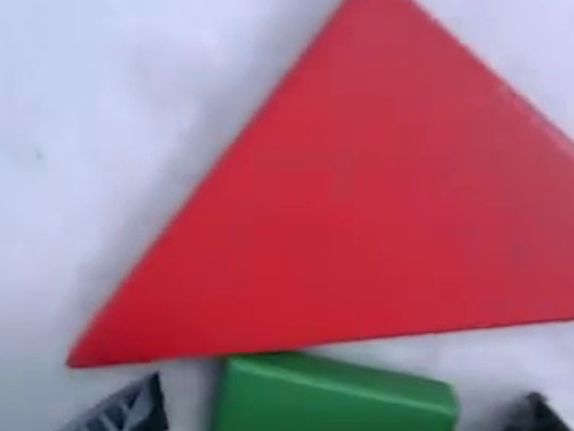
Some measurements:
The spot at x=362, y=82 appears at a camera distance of 3.7in.
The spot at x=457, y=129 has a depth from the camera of 3.8in.
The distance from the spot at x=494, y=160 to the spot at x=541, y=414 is 1.5in.
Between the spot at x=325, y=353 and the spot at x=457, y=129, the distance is 1.5in.
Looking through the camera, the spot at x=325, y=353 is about 4.4in away.
